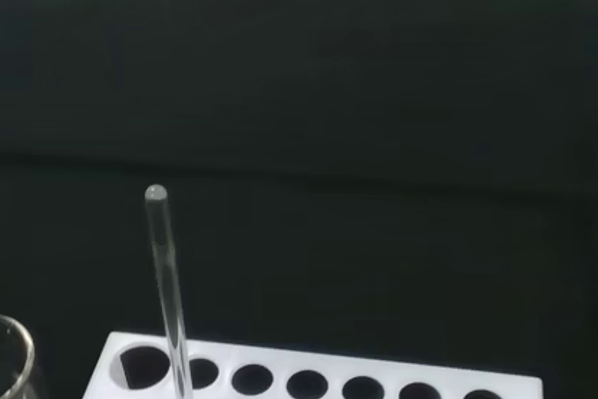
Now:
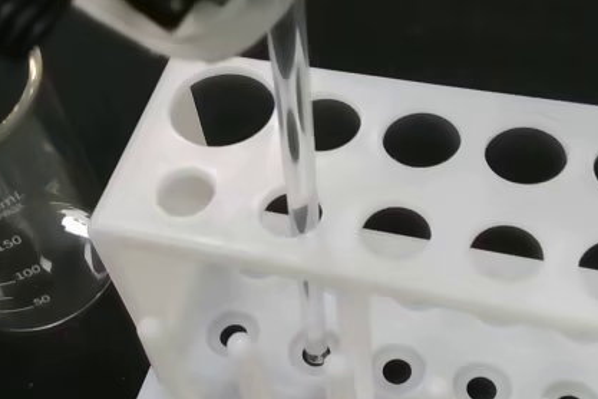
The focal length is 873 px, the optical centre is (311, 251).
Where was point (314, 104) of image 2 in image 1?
[191, 362]
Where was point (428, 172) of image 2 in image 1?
[256, 398]
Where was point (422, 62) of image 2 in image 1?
[262, 314]
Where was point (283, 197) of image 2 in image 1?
out of view
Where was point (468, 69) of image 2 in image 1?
[291, 318]
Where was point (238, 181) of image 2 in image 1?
out of view
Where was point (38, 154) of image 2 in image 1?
[29, 398]
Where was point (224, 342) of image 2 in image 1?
out of view
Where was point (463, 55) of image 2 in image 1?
[288, 308]
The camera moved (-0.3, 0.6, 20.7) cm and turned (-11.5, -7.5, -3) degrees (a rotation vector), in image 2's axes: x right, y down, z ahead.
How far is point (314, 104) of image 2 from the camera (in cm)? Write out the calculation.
Match in image 1: (191, 362)
Lens distortion: small
With the camera's turn undone = (191, 362) rotated by (11.5, 7.5, 3) degrees = (306, 182)
Parallax in y = 182 - 104 = 78 px
Pixels from centre = 182 - 251 = -69 px
Depth = (focal length * move down - pixels from centre * move ahead) / parallax = (873 * 0.6 - (-69) * 20.7) / 78 = (523.8 - (-1428.3)) / 78 = 1952.1 / 78 = 25.0 cm
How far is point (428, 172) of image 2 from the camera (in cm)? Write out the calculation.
Match in image 1: (256, 398)
Lens distortion: small
With the camera's turn undone = (256, 398) rotated by (11.5, 7.5, 3) degrees = (368, 221)
Parallax in x = 368 - 428 = -60 px
Pixels from centre = 368 - 311 = 57 px
Depth = (focal length * move right - pixels from centre * move ahead) / parallax = (873 * (-0.3) - 57 * 20.7) / (-60) = (-261.9 - 1179.9) / (-60) = -1441.8 / (-60) = 24.0 cm
